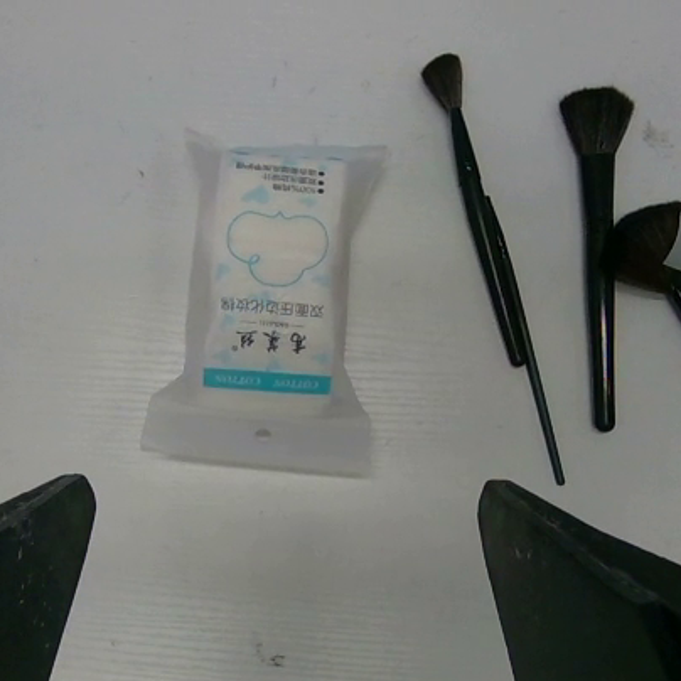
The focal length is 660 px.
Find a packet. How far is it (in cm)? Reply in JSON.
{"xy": [262, 395], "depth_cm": 31.7}
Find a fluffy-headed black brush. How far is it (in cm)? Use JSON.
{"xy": [595, 113], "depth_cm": 35.6}
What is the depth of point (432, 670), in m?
0.342
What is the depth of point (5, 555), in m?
0.109
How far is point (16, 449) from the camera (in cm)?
34.2
